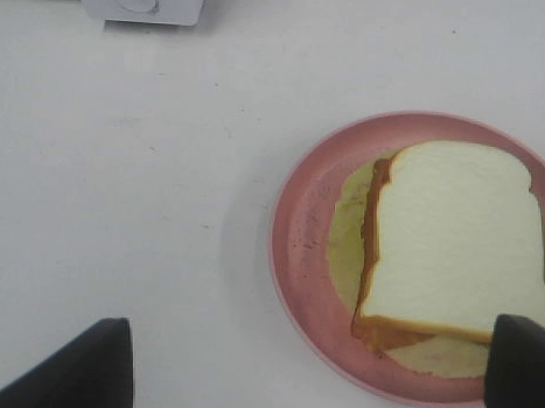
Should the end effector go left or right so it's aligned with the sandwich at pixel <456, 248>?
Right.
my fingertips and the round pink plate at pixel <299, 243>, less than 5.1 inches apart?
No.
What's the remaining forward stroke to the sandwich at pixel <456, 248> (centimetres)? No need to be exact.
22 centimetres.
